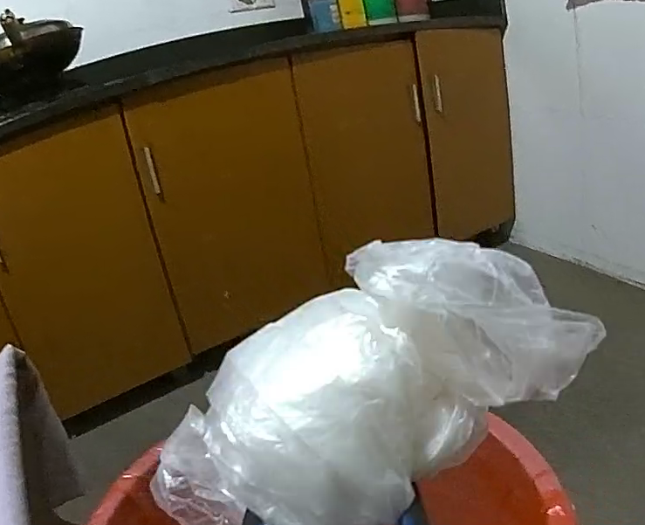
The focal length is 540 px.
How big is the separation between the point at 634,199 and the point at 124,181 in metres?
1.332

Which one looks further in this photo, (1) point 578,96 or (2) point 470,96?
(2) point 470,96

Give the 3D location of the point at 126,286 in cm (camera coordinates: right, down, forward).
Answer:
(-45.1, 4.5, 118.2)

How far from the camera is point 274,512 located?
9.7cm

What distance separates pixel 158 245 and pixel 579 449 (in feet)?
3.273

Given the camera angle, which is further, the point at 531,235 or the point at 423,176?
the point at 531,235

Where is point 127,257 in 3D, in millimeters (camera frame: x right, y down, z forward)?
(-442, -24, 1168)

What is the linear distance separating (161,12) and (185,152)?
732 mm

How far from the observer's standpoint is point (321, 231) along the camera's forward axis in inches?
55.78

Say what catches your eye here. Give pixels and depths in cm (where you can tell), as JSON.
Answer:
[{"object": "crumpled clear plastic bag wad", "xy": [339, 427]}, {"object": "orange bin", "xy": [128, 521], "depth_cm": 29.5}]

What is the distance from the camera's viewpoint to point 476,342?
0.351ft

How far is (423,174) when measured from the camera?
5.055 feet

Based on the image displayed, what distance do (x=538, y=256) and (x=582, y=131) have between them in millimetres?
462

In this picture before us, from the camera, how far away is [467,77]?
5.005ft

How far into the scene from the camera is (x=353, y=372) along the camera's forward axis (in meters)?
0.104

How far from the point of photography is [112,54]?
1530mm

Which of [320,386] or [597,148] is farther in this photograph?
[597,148]

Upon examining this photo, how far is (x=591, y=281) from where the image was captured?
1481 mm
